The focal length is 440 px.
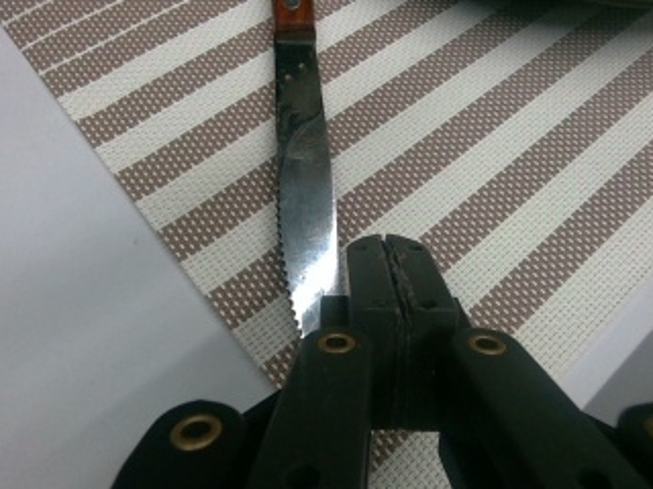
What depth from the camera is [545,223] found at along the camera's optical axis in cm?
12.2

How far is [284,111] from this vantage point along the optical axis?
129 mm

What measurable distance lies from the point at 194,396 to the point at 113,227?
5.1cm

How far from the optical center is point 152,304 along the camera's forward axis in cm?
11.3

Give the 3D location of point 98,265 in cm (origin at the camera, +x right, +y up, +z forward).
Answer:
(-5.9, -0.6, 11.6)

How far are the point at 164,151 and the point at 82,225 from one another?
3.0 cm

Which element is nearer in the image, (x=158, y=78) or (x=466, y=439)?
(x=466, y=439)

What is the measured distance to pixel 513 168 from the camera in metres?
0.129

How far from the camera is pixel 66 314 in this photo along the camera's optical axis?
0.112 m

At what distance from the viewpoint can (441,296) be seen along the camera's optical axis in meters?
0.078

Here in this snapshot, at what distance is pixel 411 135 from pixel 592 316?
7.1 cm

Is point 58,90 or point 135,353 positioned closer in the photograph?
point 135,353

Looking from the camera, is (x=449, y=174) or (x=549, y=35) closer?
(x=449, y=174)

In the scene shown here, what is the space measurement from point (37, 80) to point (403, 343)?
13.7cm

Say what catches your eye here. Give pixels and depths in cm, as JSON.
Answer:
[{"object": "striped placemat", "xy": [547, 143], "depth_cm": 13.2}]

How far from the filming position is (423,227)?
0.397ft

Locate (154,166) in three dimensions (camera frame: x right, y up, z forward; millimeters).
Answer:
(-49, 22, 128)

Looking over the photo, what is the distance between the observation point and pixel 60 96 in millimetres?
136
